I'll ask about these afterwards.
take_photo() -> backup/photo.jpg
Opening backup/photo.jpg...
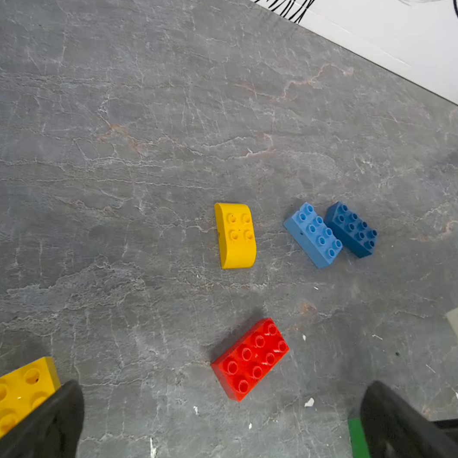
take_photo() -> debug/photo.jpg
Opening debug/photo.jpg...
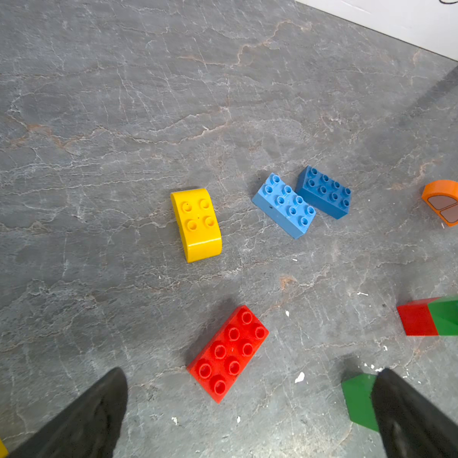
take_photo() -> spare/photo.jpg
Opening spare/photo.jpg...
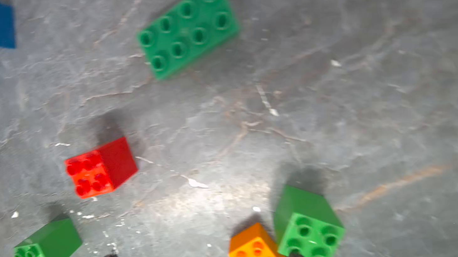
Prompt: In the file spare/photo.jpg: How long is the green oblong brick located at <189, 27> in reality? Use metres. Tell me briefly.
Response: 0.063 m end to end.

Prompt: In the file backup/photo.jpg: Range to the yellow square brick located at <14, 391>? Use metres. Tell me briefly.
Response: Looks like 0.162 m.

